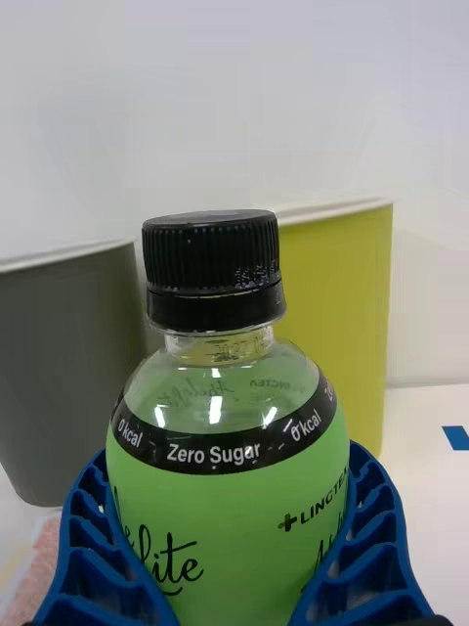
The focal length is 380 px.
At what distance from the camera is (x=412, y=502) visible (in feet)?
0.989

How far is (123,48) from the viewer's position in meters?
0.392

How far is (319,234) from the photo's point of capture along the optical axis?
24.4 cm

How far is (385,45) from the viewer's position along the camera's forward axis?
361mm

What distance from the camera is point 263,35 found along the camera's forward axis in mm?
372

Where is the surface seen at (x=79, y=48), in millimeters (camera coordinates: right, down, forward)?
(-161, -278, 397)

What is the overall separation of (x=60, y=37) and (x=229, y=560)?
1.628 ft

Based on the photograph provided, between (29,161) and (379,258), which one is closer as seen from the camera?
(379,258)

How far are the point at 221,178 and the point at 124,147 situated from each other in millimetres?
113

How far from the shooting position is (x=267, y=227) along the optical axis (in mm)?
94

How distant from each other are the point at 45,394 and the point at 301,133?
13.74 inches

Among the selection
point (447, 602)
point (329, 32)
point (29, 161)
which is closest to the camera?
point (447, 602)

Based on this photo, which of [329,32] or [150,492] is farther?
[329,32]

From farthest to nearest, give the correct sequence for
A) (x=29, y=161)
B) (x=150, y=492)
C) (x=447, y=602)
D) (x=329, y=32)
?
(x=29, y=161), (x=329, y=32), (x=447, y=602), (x=150, y=492)

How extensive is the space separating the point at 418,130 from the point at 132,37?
305 millimetres

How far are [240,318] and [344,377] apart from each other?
0.727ft

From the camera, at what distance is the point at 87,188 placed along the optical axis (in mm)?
439

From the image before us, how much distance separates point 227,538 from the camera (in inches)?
3.43

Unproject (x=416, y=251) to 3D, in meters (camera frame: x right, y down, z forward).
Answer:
(0.200, -0.067, 0.415)

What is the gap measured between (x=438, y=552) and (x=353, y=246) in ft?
0.709

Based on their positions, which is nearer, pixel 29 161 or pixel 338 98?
pixel 338 98

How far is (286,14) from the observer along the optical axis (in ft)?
1.195

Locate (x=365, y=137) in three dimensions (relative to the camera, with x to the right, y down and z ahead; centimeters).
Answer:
(13.5, -17.9, 38.7)
